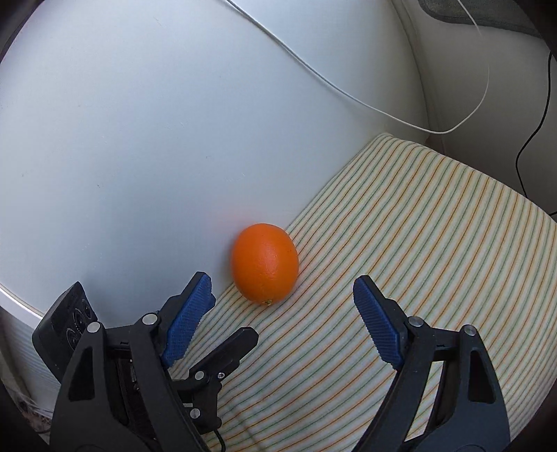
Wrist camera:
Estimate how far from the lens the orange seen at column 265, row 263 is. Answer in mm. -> Around 168 millimetres.
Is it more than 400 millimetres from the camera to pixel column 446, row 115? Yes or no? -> No.
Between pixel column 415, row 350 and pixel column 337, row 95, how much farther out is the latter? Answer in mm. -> Around 137 millimetres.
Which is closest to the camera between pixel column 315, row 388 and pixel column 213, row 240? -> Pixel column 315, row 388.
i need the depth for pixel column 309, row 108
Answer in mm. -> Around 183 millimetres.
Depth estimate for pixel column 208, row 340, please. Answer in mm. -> Around 194 millimetres.
